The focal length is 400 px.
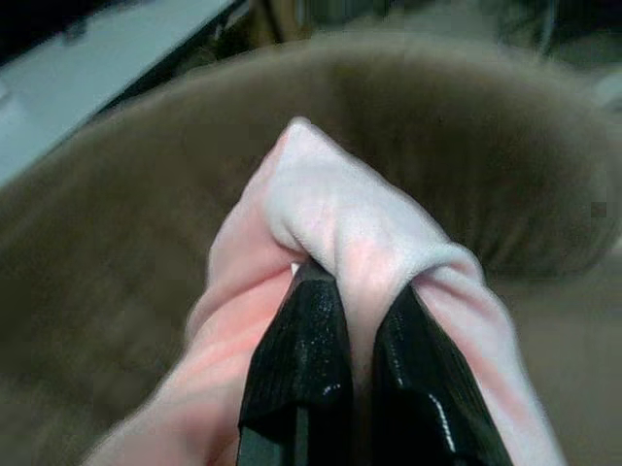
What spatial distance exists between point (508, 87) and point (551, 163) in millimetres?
94

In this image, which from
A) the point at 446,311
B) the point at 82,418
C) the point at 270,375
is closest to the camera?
the point at 270,375

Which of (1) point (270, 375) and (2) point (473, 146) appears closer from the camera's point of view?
(1) point (270, 375)

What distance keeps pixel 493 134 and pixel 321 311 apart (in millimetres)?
435

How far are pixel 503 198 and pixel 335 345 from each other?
45.5 cm

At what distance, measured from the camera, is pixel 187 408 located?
8.7 cm

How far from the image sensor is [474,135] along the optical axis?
0.441m

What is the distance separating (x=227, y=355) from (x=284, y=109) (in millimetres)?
379

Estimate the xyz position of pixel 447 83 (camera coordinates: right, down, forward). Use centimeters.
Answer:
(15.2, -16.7, 44.2)

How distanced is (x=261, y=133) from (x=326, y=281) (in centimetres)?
37.9

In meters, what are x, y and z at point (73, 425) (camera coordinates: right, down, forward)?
(-0.185, 0.150, 0.310)

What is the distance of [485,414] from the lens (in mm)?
61

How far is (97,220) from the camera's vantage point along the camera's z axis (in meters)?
0.362

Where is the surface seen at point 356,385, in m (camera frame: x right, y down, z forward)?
(0.008, 0.026, 0.068)

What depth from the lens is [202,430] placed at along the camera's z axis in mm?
80

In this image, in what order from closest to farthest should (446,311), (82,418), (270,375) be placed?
(270,375)
(446,311)
(82,418)

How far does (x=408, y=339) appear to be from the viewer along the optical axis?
2.50 inches

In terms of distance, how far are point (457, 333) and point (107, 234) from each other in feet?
1.140

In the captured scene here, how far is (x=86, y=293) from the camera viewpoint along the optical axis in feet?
1.122

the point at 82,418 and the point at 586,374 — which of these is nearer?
the point at 82,418

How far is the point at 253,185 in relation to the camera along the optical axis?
0.147 m

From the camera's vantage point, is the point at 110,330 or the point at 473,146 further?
the point at 473,146

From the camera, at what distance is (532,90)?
0.425 metres
